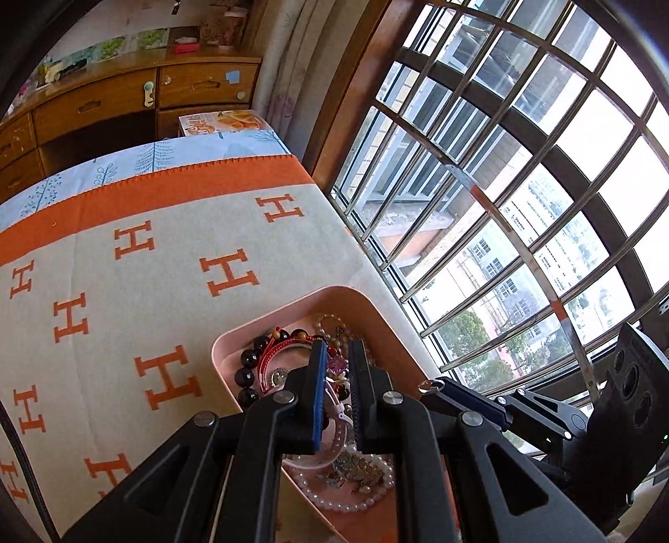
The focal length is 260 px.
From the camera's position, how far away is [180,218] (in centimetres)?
23.9

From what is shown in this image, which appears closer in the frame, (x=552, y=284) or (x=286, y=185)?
(x=286, y=185)

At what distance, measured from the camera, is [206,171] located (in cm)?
28.9

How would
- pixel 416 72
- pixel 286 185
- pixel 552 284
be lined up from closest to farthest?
1. pixel 286 185
2. pixel 552 284
3. pixel 416 72

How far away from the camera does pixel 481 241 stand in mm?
488

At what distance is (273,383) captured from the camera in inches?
7.15

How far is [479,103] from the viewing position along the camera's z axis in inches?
15.14

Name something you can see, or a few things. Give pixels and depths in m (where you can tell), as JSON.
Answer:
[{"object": "bracelets", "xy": [272, 355]}, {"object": "small pink charm", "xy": [335, 368], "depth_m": 0.191}]

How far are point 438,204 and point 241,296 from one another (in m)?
0.53

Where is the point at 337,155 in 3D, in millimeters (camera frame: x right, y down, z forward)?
(14, -424, 777)

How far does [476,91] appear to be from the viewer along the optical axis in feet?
1.24

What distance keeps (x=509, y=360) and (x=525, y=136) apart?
49.4cm

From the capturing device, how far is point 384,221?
776mm

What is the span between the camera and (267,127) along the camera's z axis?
1.970ft

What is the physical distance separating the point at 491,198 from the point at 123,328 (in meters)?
0.61

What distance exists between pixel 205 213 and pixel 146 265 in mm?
89

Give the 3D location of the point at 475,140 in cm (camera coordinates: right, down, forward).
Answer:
(30.1, -30.2, 41.9)

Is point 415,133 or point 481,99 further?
point 415,133
